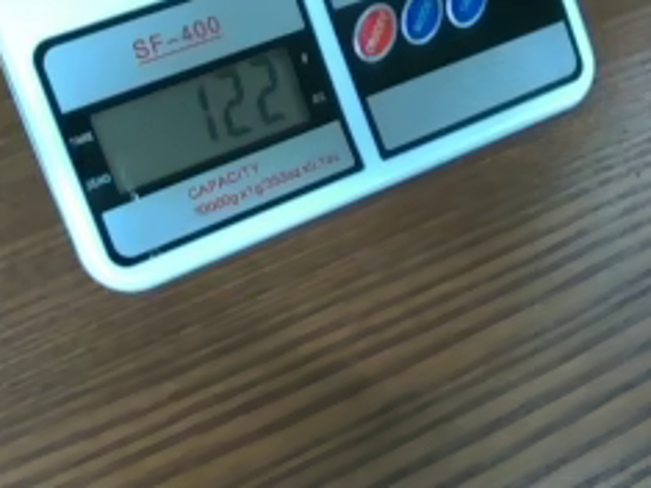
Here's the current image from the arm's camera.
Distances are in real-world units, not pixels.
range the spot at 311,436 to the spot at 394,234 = 58 mm
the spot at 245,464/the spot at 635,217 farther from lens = The spot at 635,217
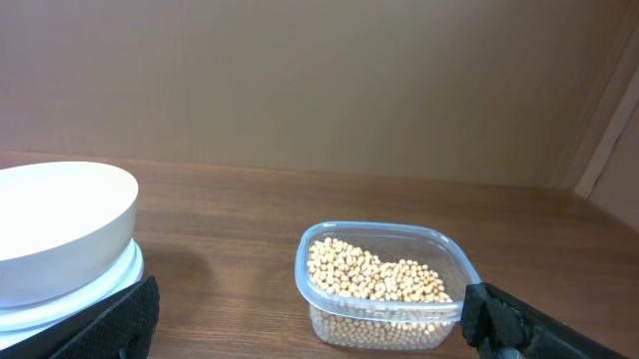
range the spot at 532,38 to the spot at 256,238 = 557 mm
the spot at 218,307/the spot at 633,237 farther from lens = The spot at 633,237
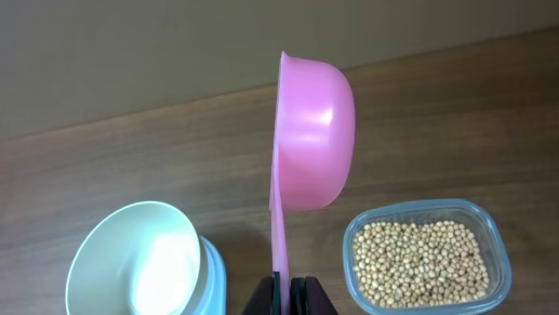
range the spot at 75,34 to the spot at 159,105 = 183 mm
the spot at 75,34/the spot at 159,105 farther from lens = The spot at 159,105
